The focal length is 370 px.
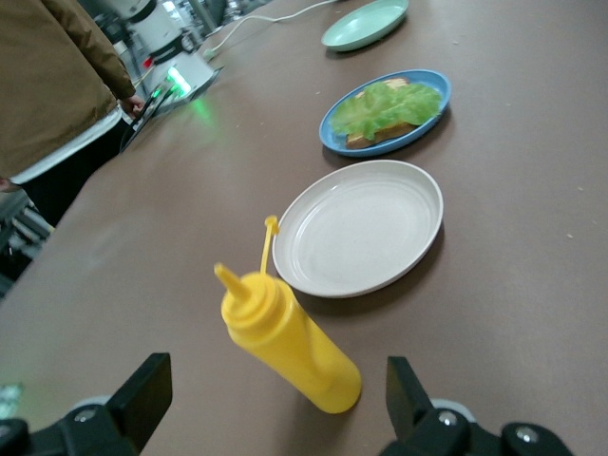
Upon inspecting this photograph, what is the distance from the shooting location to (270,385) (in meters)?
0.347

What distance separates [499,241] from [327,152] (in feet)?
1.004

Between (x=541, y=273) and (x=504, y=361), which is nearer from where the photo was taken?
(x=504, y=361)

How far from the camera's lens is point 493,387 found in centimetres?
26.7

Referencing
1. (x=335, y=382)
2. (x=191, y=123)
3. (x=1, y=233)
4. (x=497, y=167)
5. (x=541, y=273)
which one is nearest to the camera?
(x=335, y=382)

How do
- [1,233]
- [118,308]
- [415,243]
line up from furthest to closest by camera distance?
1. [1,233]
2. [118,308]
3. [415,243]

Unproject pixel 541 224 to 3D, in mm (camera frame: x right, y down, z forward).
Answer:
(217, -5, 337)

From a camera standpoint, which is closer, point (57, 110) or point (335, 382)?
point (335, 382)

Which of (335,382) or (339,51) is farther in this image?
(339,51)

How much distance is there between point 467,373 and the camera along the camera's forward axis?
0.280m

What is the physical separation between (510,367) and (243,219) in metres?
0.389

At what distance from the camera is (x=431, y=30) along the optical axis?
707mm

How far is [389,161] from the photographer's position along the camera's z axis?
44.9 cm

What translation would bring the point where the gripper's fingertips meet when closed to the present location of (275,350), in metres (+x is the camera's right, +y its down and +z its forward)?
(-0.008, 0.014, 0.062)

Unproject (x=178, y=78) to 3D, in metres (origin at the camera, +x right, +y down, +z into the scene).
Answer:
(-0.384, -0.454, 1.095)

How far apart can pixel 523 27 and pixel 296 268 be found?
0.533m

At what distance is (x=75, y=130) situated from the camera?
3.467 ft

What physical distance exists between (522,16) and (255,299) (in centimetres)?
67.1

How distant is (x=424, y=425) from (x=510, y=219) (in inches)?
12.16

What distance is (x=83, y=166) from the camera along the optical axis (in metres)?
1.118

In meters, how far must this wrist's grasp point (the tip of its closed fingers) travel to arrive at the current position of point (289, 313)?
0.059

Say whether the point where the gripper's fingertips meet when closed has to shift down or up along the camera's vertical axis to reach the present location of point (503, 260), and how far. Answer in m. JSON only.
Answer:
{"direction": "up", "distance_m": 0.032}

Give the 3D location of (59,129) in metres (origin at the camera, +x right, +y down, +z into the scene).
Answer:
(-0.700, -0.284, 1.033)

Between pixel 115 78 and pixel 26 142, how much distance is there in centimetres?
31.6

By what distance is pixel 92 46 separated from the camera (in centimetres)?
106.3

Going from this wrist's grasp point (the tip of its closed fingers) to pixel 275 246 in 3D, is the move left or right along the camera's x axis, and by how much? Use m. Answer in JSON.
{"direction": "left", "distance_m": 0.027}

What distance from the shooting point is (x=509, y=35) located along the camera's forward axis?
576 millimetres
